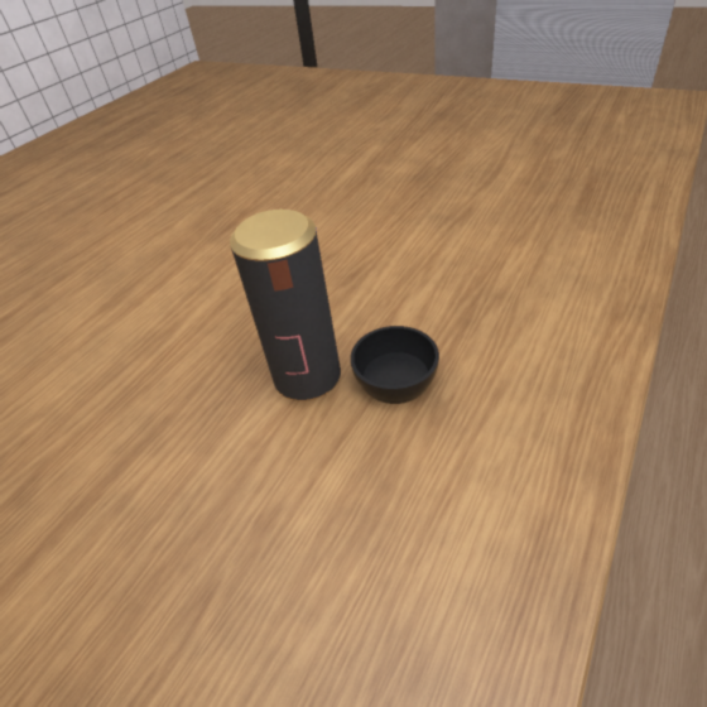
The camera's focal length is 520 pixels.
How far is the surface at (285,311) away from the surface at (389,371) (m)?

0.109

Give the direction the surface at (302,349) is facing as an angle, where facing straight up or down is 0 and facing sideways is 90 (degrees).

90

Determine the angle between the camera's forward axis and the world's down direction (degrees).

46

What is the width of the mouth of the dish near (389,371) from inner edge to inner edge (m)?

0.059

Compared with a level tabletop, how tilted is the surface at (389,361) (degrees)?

0

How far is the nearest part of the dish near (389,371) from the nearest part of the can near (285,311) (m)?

0.010

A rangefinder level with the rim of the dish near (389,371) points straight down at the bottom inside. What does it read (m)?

0.021

